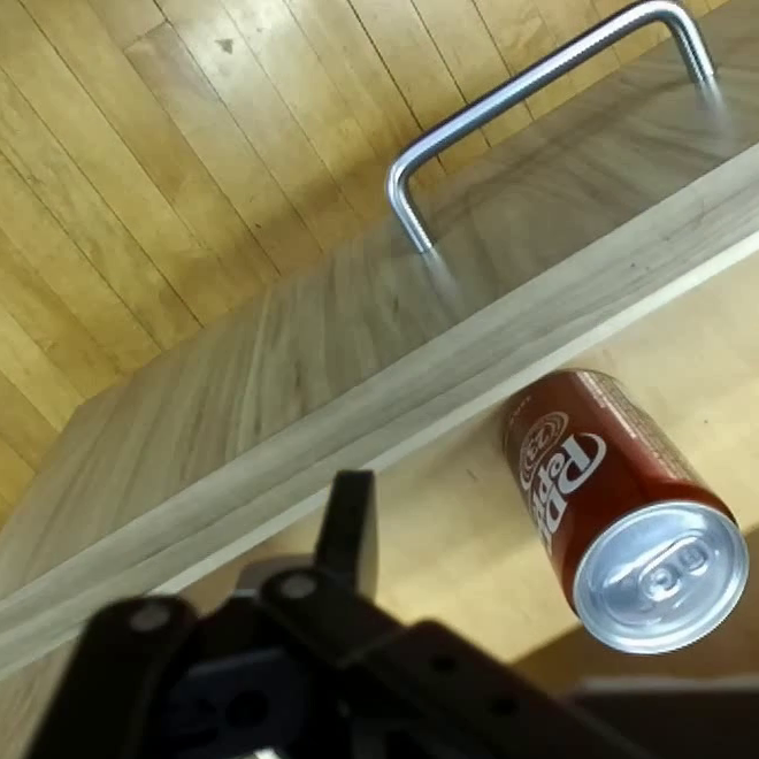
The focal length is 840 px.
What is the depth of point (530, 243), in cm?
21.9
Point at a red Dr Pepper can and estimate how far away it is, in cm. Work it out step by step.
Pixel: (638, 530)
Edges: (546, 546), (695, 471)
Apparent span = √((695 − 546)² + (546 − 471)²) = 167 px
True span ≈ 5.4 cm
Distance = focal length × true span ÷ apparent span = 840 × 5.4 ÷ 167 = 27.2 cm
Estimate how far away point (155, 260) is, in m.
0.979
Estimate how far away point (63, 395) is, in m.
1.036
